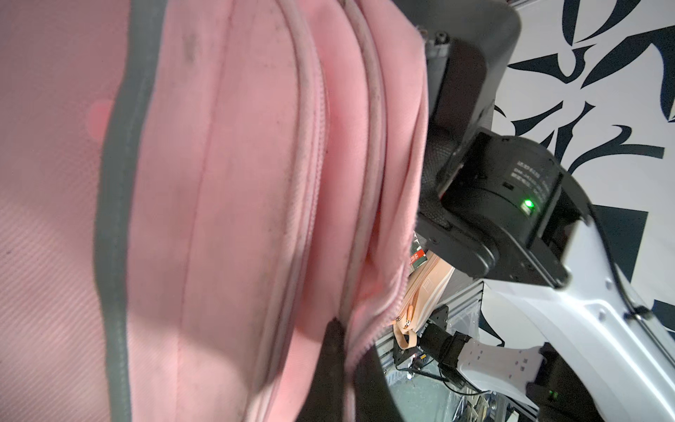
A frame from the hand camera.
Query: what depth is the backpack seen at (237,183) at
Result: ~7.3 centimeters
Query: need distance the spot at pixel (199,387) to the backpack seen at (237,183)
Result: ~7.5 centimeters
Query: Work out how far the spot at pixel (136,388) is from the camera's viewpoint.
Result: ~8.9 centimeters
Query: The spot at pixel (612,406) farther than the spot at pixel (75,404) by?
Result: ~10.7 centimeters
